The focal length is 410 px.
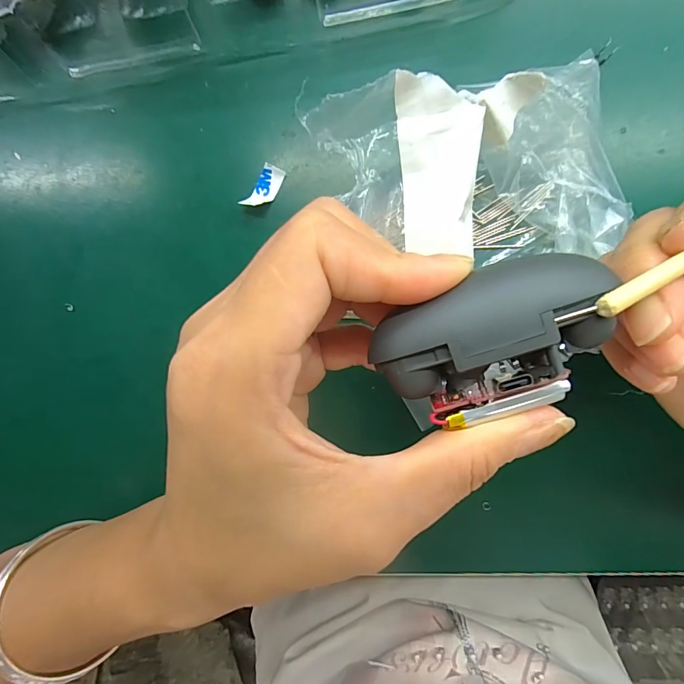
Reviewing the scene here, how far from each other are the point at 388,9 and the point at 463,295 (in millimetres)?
164

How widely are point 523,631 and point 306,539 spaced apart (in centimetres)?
27.8

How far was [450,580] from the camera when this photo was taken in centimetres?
29.8

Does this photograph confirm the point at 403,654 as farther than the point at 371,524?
Yes

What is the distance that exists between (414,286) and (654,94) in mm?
176

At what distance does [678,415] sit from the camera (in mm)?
153

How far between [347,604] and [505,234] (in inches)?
11.19

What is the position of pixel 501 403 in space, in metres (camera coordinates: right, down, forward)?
(0.042, 0.016, 0.108)

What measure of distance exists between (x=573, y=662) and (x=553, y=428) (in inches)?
11.79

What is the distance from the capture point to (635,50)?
0.588 feet

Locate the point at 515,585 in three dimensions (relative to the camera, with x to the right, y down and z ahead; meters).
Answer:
(0.127, 0.178, 0.296)

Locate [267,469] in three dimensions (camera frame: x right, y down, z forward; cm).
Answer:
(-1.8, 3.1, 9.7)

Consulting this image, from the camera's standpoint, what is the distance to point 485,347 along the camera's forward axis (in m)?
0.101

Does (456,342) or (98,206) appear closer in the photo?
(456,342)

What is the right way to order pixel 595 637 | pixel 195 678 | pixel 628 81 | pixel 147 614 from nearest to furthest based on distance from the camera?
1. pixel 147 614
2. pixel 628 81
3. pixel 595 637
4. pixel 195 678

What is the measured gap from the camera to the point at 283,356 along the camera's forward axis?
94mm

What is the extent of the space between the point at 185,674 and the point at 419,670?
48.9 centimetres

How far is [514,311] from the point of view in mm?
99

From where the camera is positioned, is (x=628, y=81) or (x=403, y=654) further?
(x=403, y=654)

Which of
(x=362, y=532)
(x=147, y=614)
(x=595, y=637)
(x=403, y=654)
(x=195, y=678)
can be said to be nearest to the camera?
(x=362, y=532)

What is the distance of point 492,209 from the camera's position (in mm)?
188

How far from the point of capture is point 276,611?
1.157 ft

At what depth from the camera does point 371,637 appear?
0.930ft
